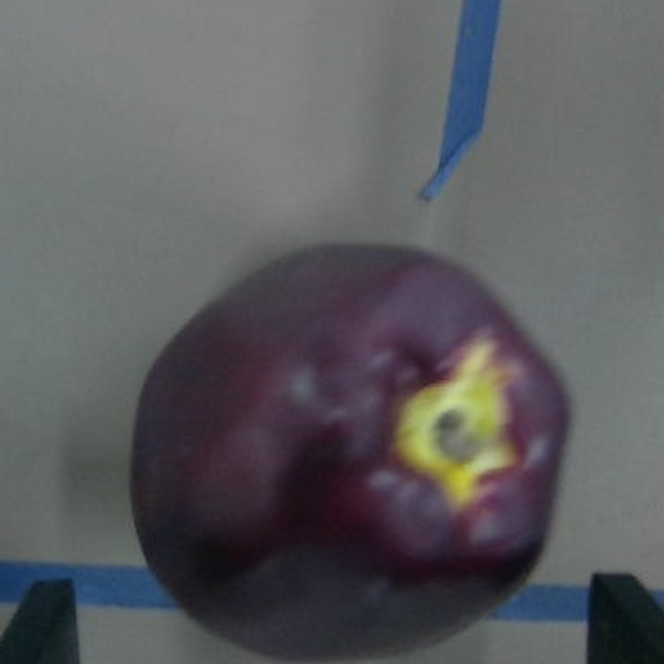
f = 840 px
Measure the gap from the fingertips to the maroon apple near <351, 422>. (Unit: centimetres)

The fingertips are 3.9 cm from the maroon apple near <351, 422>.

